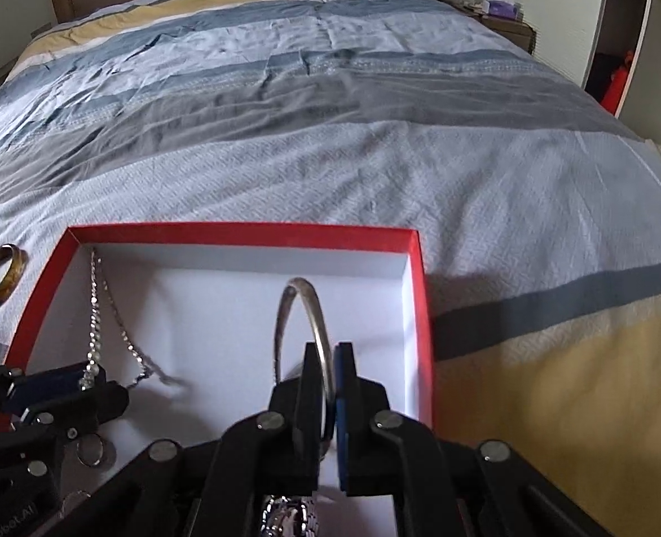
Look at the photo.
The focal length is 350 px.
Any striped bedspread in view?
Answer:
Yep
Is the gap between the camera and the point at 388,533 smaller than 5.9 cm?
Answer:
Nope
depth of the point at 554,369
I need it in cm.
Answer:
13.7
